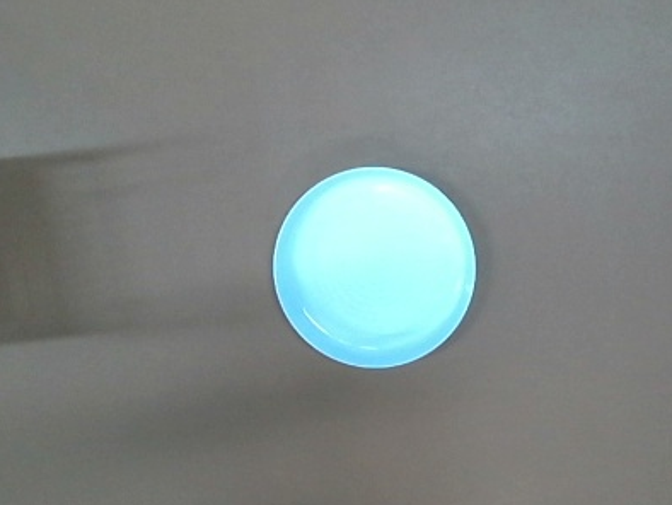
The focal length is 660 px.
Along the camera's viewing axis, the spot at pixel (74, 89) is 63.9 centimetres out.
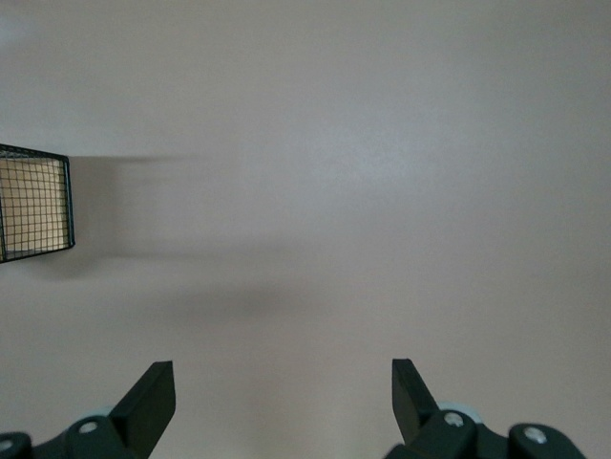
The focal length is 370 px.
Along the camera's viewing axis, the spot at pixel (589, 172) is 61.4 centimetres out.
